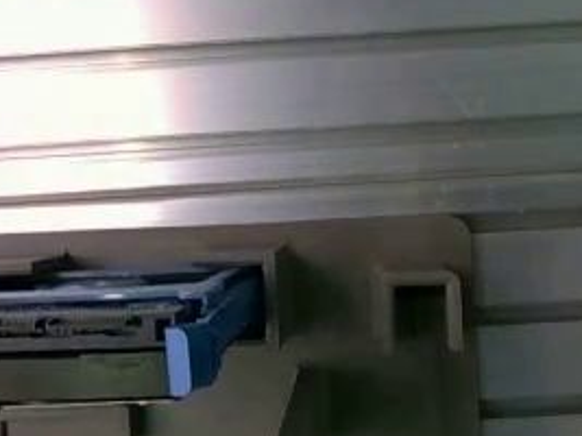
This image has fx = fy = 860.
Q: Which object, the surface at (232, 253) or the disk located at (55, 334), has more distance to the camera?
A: The surface at (232, 253).
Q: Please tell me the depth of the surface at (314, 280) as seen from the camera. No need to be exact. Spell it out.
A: Thirty-seven centimetres.
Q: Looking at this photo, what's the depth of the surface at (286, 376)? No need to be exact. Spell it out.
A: Thirty-seven centimetres.
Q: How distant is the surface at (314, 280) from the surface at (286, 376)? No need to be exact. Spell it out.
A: Four centimetres.
